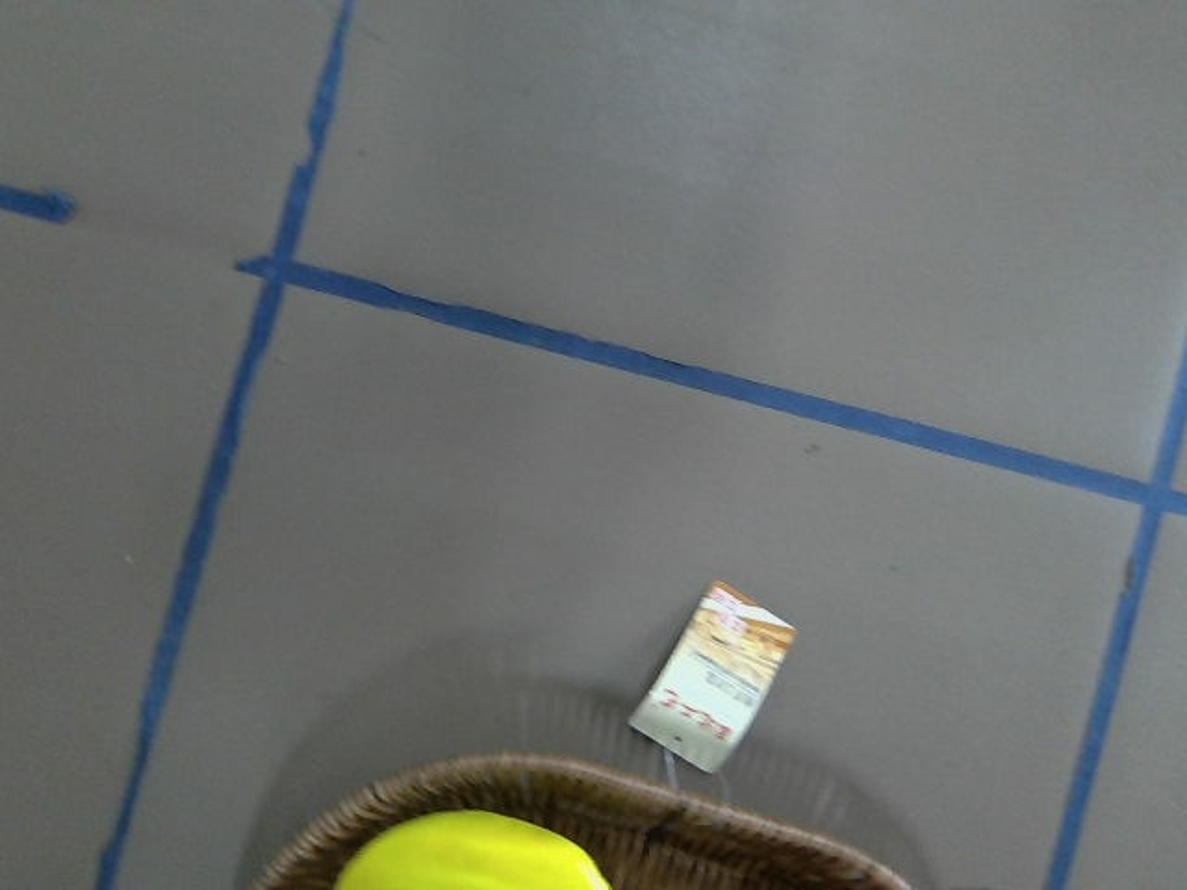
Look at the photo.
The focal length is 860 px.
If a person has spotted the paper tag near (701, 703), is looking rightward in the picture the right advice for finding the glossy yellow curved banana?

No.

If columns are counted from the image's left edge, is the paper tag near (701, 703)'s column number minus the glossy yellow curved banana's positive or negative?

Positive.

